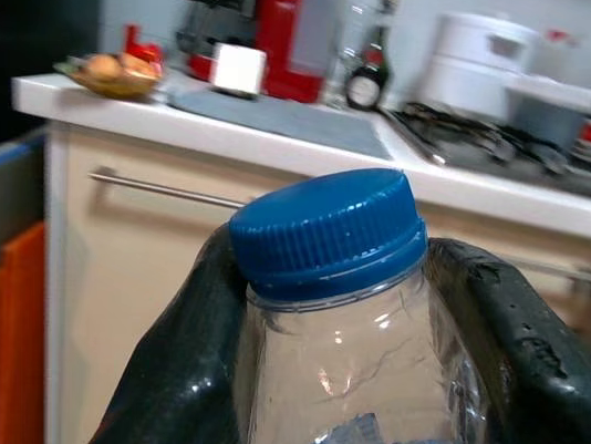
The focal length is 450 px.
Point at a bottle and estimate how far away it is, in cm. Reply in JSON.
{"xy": [366, 84], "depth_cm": 89.6}
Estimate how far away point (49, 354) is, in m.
0.61
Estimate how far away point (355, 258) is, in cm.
6.5
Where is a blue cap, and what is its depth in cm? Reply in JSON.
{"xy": [337, 234], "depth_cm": 6.4}
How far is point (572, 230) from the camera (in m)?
0.53
